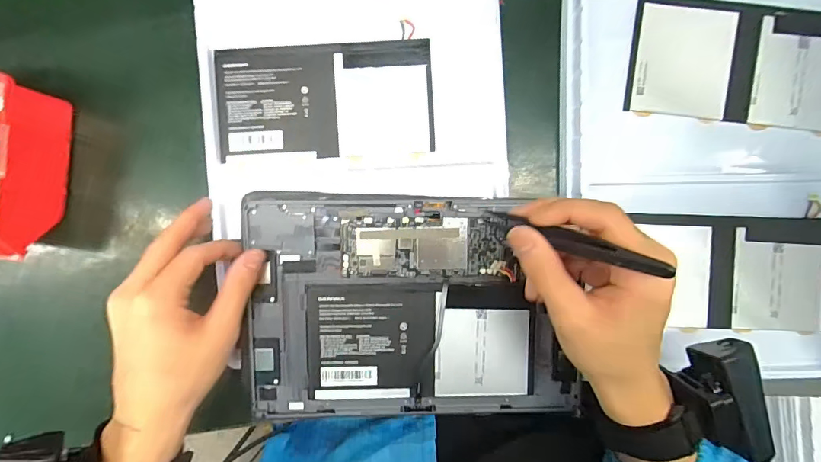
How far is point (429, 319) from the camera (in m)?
0.330
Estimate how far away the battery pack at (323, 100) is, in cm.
35.3
